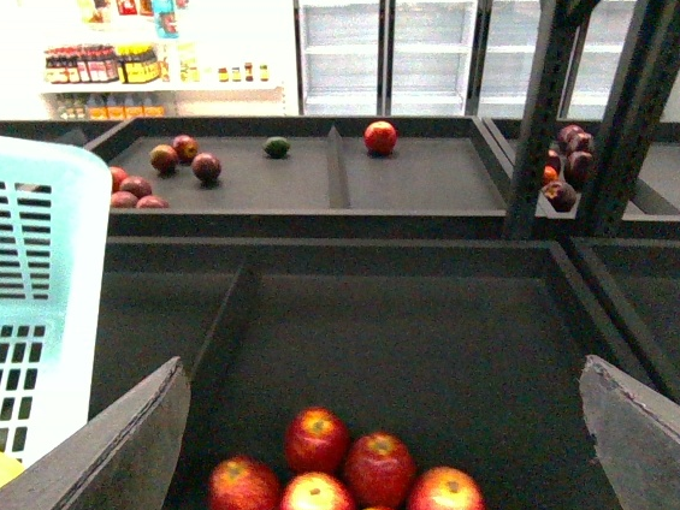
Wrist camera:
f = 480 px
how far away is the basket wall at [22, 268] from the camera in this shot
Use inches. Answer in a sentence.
The z-distance from the camera to the basket wall at [22, 268] is 17.0 in.
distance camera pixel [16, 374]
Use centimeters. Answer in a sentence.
Relative to the camera, pixel [16, 374] sits at a depth of 42.1 cm.
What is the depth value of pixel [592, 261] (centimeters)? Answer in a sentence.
In this image, the depth of pixel [592, 261] is roughly 86.1 cm.
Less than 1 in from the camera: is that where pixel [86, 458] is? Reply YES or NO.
NO
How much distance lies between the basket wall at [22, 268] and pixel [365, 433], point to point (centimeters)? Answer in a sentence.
The actual distance between the basket wall at [22, 268] and pixel [365, 433] is close to 44.6 cm.
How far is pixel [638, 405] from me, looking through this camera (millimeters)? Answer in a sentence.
Seen from the camera, pixel [638, 405] lies at a depth of 82 mm.
